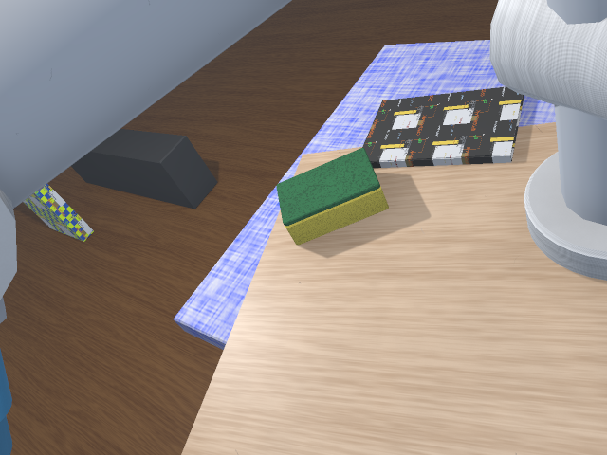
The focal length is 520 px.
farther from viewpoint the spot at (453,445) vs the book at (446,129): The book at (446,129).
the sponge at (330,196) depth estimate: 0.55 m.
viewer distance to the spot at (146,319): 1.52 m.
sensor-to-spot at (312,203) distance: 0.56 m.
